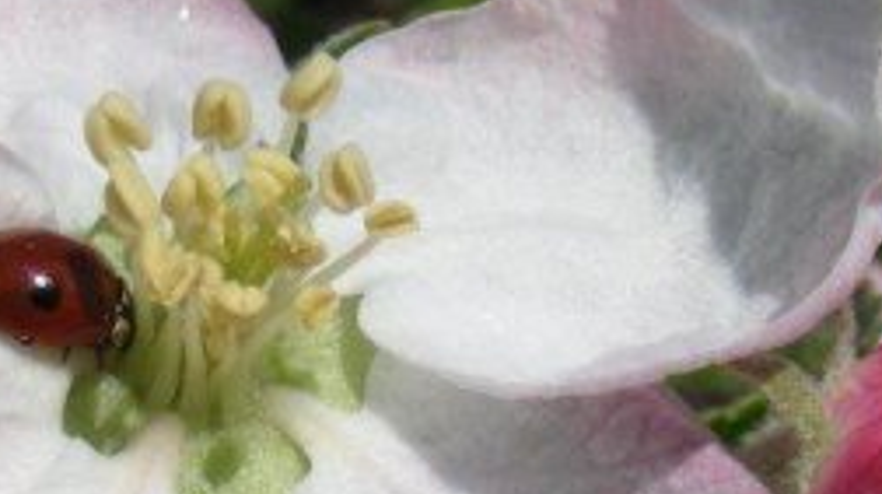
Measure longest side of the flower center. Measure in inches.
0.5in.

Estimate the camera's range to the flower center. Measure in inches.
5.3in.

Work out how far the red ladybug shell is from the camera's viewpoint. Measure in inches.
5.0in.

